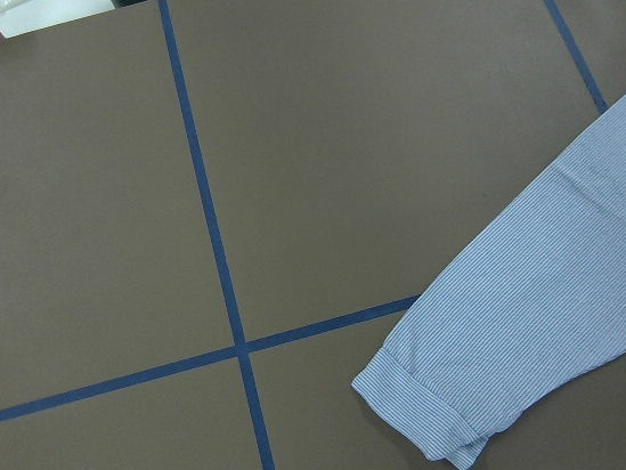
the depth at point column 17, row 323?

about 48.5 cm

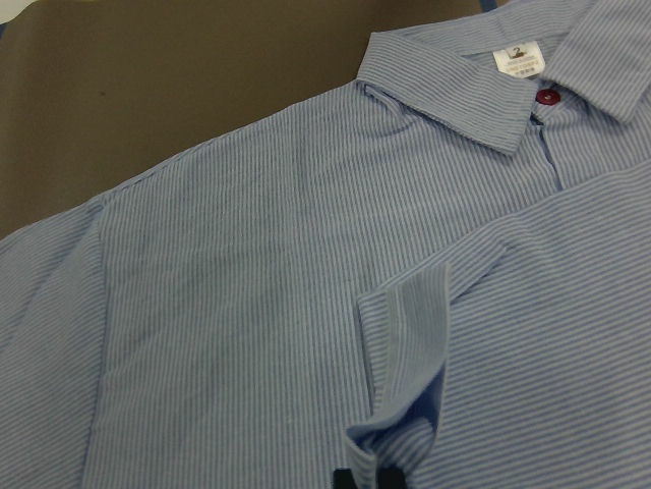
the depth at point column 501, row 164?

about 24.7 cm

